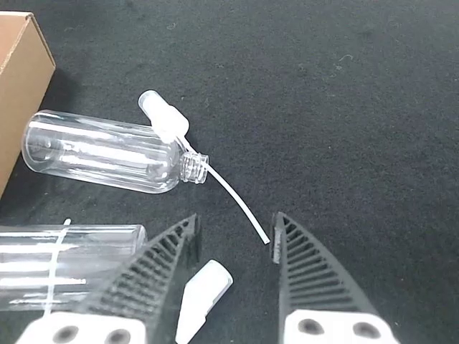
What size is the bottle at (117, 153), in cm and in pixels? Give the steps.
True size ≈ 11.1 cm
Edges: (24, 136), (206, 170)
Apparent size = √((206 − 24)² + (170 − 136)²) = 185 px
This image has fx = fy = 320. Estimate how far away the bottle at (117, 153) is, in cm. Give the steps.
Depth = focal length × true size / apparent size = 320 × 11.1 / 185 = 19.2 cm
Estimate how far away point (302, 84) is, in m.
0.28
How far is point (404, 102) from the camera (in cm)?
26.3
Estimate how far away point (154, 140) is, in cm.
20.4
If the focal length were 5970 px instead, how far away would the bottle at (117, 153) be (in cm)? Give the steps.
Depth = focal length × true size / apparent size = 5970 × 11.1 / 185 = 358.2 cm
